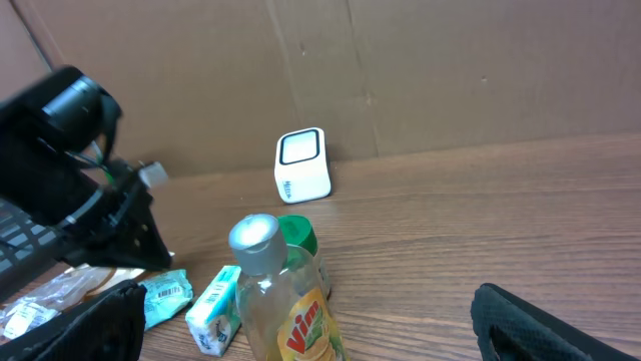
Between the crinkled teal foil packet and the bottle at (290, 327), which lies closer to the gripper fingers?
The bottle
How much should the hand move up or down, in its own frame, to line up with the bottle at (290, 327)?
Down by 3.6 inches
